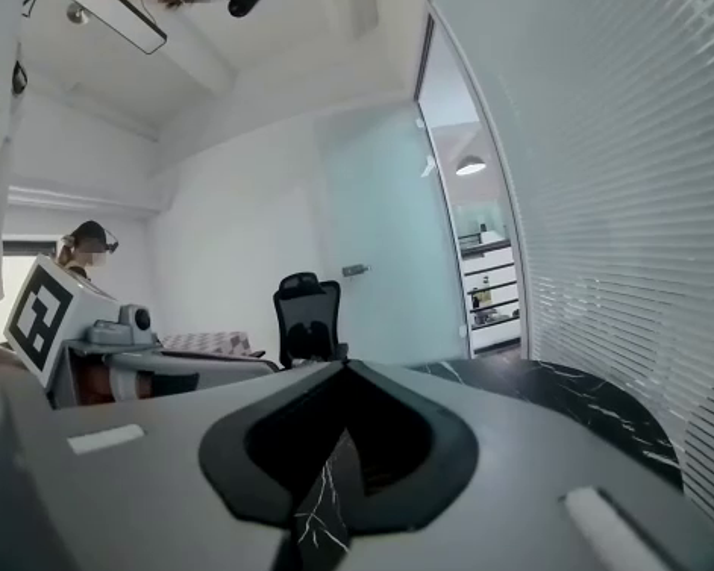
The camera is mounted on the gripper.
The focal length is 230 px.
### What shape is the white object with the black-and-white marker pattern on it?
Like a cube

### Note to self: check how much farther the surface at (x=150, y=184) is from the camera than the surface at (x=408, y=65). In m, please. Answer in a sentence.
Measured from the camera, the surface at (x=150, y=184) sits behind the surface at (x=408, y=65) by 0.74 metres.

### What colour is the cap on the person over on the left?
The person's cap is black.

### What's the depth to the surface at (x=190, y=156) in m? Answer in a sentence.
From where the picture was taken, the surface at (x=190, y=156) is about 1.93 metres away.

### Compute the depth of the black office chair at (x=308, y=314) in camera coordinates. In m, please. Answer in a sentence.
From where the picture was taken, the black office chair at (x=308, y=314) is about 1.65 metres away.

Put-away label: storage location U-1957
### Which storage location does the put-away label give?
U-1957

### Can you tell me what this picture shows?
It is a wide-angle view from a grey gripper device over a dark marbled surface, in a white room with an office chair, a frosted glass door, blinds and a person in a cap on the left.

